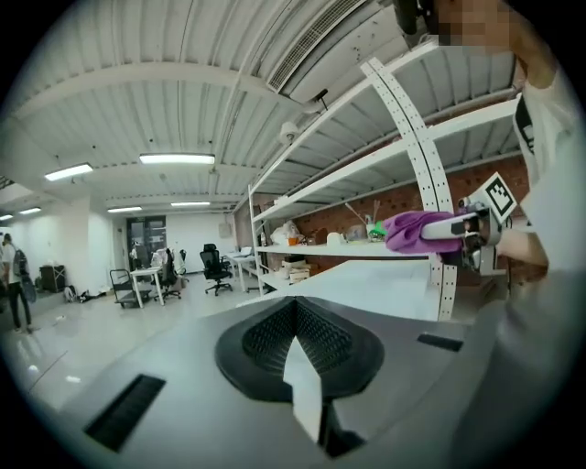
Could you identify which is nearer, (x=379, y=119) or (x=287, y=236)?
(x=379, y=119)

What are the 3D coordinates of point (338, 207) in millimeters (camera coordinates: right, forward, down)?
(510, 1521, -262)

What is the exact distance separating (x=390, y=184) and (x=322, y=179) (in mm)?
644

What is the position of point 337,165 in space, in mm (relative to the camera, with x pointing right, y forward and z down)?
(483, 1405, -718)

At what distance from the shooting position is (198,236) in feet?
15.910

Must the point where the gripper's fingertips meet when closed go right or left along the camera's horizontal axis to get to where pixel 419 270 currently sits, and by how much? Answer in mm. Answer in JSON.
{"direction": "right", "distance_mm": 315}

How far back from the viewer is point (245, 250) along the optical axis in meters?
3.756

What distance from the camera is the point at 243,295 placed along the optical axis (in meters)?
2.698

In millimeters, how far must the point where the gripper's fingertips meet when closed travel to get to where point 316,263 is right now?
1773

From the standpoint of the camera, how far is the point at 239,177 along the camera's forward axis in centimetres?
353.6

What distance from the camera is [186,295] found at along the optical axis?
2666 mm

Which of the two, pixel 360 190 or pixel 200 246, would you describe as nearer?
pixel 360 190

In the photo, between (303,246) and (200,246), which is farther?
(200,246)

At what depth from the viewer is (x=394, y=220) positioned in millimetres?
192

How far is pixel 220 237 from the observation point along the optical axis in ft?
17.307

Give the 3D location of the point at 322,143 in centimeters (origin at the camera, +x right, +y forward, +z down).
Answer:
(24.8, 104.8, -74.0)

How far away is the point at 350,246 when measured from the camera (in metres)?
0.698

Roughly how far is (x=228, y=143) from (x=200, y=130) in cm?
56.8

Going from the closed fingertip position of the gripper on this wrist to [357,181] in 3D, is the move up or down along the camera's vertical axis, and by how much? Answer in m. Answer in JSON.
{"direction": "up", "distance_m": 0.394}

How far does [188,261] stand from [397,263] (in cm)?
623.6

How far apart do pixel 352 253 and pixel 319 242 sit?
1.188 feet

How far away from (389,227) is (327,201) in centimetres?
126.4

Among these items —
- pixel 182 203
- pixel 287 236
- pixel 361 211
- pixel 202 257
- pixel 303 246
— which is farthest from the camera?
pixel 182 203

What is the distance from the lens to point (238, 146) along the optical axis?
229.0 centimetres

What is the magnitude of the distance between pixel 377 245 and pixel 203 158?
2.490m

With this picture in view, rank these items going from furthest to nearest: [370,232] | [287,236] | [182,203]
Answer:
1. [182,203]
2. [287,236]
3. [370,232]

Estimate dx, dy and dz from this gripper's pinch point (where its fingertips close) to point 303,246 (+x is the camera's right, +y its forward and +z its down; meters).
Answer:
(0.068, 0.926, 0.071)
